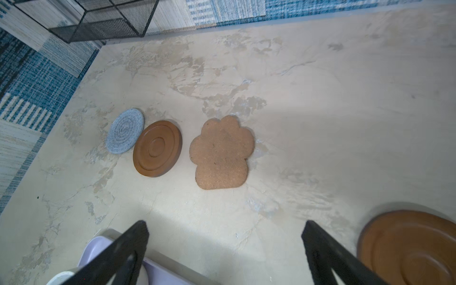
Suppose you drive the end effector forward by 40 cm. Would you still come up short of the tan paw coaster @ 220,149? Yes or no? No
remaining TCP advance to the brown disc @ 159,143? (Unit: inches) 9.0 in
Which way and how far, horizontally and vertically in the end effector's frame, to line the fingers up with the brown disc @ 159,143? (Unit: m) Left: 0.130 m, down: 0.064 m
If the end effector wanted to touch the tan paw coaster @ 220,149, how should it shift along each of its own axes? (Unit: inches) Left: 0.2 in, down: 2.0 in, forward: 7.0 in
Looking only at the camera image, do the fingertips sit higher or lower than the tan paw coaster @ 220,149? Lower
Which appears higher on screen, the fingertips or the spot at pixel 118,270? The fingertips
